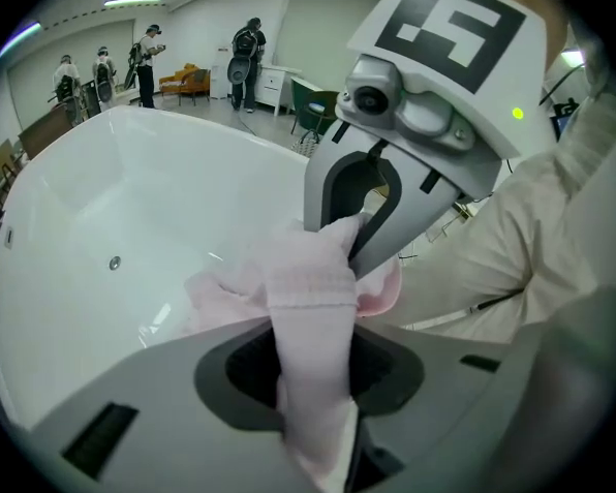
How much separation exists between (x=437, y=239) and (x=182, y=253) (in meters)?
2.121

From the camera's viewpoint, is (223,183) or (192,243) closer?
(223,183)

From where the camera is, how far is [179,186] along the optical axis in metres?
0.398

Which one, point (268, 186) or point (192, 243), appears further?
point (192, 243)

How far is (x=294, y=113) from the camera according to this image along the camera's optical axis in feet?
8.013

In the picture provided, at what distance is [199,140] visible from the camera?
0.307 meters

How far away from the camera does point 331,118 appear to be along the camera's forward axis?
1464 millimetres

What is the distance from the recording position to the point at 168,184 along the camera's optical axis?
1.337 feet

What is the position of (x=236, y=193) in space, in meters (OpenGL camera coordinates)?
(-0.183, 0.134, -0.362)

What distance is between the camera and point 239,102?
1904 mm

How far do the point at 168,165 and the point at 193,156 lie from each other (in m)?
0.148

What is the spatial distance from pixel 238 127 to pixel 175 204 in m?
1.807

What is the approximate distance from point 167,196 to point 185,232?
15.0 centimetres

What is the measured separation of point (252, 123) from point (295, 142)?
2.500ft

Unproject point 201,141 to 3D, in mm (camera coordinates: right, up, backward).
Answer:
(-280, 275, -307)

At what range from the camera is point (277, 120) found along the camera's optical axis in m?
2.030

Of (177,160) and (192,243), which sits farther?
(192,243)

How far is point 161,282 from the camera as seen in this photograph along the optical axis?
49.5cm

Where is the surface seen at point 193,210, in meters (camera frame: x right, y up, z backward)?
(-0.372, 0.116, -0.430)

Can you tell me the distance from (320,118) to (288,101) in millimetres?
1504

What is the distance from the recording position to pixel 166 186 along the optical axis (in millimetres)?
414
